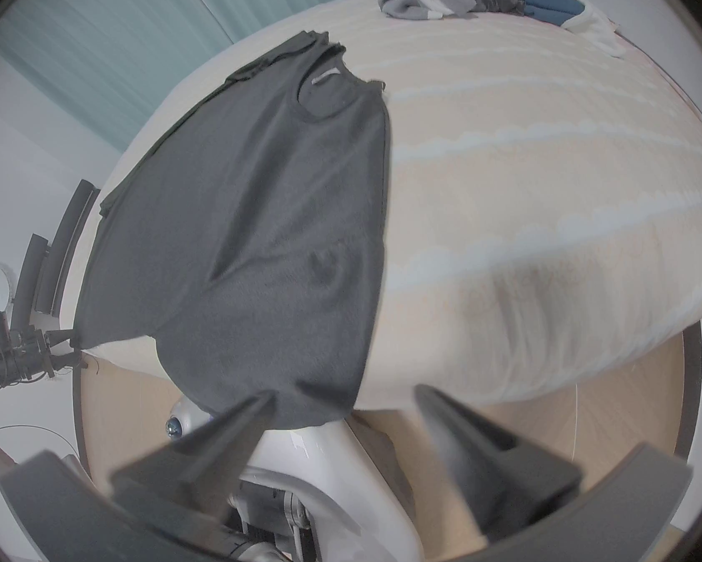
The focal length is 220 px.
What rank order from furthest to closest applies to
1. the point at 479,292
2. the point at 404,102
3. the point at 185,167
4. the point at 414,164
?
the point at 185,167 → the point at 404,102 → the point at 414,164 → the point at 479,292

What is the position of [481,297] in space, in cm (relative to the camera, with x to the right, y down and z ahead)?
(6.2, 0.8, 9.4)

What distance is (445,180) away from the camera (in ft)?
0.372

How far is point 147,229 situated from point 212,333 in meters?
0.196

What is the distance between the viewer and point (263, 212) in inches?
5.36

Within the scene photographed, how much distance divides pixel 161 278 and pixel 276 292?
0.135 m

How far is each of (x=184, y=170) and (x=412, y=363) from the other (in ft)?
1.018

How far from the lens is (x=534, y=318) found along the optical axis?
8.7 centimetres

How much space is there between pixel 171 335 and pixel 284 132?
0.190 metres

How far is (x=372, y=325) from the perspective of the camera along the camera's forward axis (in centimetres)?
10.2

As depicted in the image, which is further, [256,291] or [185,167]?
[185,167]

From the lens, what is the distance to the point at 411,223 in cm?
11.1

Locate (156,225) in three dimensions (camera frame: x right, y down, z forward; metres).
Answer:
(-0.216, -0.062, 0.183)

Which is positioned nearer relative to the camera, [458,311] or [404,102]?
[458,311]

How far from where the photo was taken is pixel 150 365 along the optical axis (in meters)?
0.155

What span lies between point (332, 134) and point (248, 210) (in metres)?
0.085

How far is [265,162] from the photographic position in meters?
0.155

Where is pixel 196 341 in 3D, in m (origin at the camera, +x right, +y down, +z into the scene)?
(-0.100, 0.040, 0.117)

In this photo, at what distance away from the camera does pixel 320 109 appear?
0.160 m

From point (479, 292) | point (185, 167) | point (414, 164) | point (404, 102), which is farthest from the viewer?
point (185, 167)

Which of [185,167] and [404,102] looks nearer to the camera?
[404,102]

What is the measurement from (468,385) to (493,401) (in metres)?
0.027

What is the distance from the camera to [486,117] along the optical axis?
11.9cm
